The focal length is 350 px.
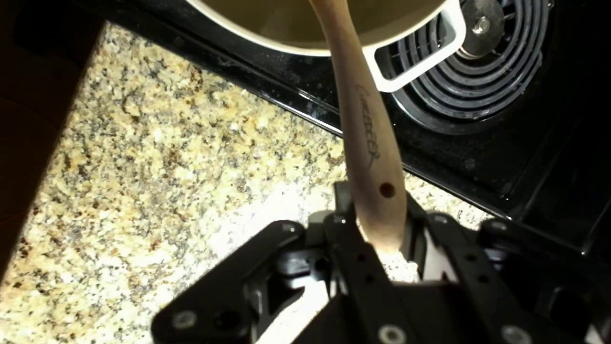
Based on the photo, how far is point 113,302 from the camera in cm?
39.7

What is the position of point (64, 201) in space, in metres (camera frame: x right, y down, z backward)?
(-0.246, 0.029, -0.355)

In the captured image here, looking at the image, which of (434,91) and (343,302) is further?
(434,91)

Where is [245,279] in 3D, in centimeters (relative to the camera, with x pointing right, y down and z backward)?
(-1.7, 2.9, -9.6)

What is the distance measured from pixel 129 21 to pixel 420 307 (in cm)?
29.8

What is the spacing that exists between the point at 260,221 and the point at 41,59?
0.95 m

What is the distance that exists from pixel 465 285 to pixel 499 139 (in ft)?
1.26

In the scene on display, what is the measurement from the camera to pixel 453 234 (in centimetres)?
11.6

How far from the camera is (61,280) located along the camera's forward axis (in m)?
0.38

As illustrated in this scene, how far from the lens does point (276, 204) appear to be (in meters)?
0.42

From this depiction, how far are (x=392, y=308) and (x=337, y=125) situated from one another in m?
0.28

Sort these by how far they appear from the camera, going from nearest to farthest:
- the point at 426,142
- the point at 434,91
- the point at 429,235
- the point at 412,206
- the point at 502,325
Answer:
1. the point at 502,325
2. the point at 429,235
3. the point at 412,206
4. the point at 434,91
5. the point at 426,142

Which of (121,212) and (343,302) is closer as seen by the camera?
(343,302)

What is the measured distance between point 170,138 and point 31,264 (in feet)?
0.63

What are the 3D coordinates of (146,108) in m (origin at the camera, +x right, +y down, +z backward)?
(-0.162, -0.065, -0.353)

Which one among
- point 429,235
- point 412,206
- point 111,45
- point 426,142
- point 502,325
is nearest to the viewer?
point 502,325

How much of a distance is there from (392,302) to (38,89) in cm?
123.5

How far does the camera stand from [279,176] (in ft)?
1.35

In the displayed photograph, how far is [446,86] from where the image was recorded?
1.210 feet

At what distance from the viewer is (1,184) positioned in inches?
40.94

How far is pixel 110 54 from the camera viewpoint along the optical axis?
331 mm

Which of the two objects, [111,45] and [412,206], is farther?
[111,45]

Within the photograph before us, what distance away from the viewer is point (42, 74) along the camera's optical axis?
3.232ft
